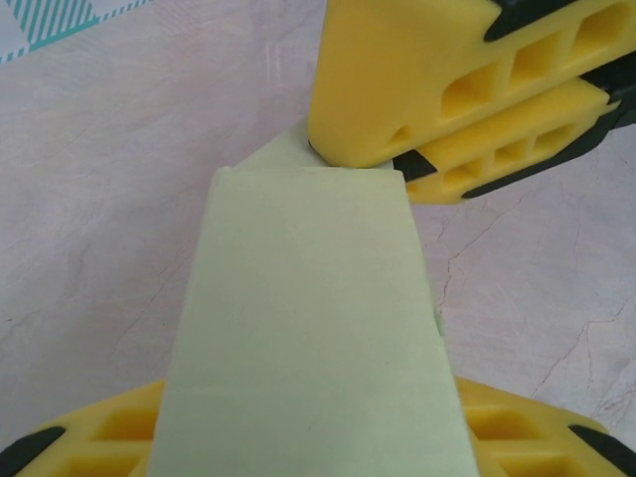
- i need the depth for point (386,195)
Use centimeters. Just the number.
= 7.5
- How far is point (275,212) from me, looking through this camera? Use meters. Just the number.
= 0.071
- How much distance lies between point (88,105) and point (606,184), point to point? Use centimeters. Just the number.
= 44.0
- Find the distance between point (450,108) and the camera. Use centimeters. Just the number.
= 7.4
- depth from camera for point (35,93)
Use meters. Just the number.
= 0.353
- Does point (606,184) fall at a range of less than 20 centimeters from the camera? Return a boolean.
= False
